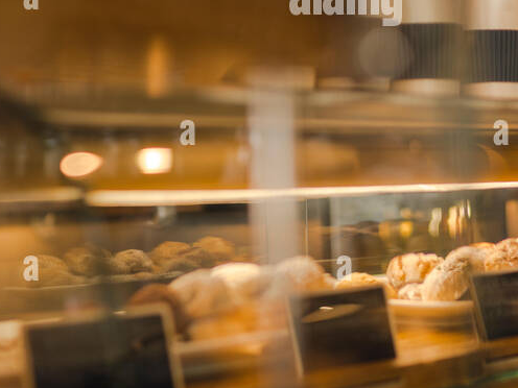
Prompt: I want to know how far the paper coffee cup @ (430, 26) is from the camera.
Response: about 1228 mm

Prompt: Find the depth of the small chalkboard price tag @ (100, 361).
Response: about 916 mm

